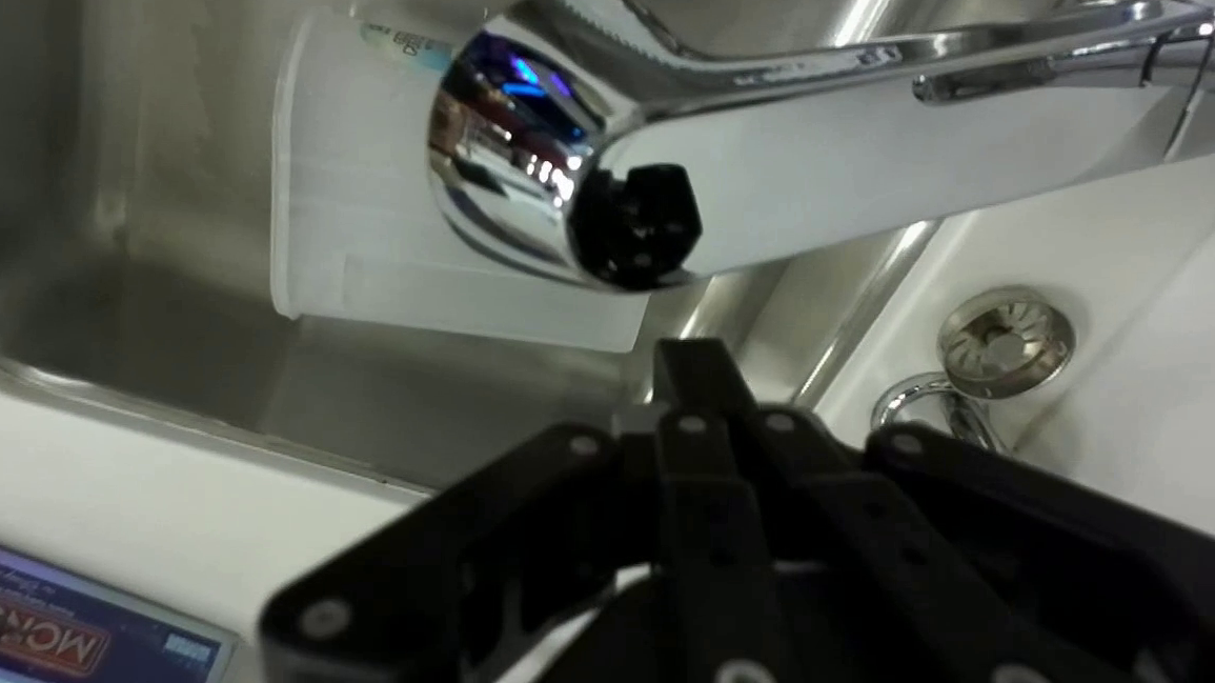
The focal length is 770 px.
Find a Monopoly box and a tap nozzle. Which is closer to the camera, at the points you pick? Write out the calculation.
Monopoly box: at (6, 609), depth ≈ 42.5 cm
Tap nozzle: at (815, 126), depth ≈ 13.5 cm
Compare the depths: 13.5 < 42.5
Closer: tap nozzle
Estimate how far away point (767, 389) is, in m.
0.444
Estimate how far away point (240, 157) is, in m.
0.468
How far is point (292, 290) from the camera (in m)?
0.410
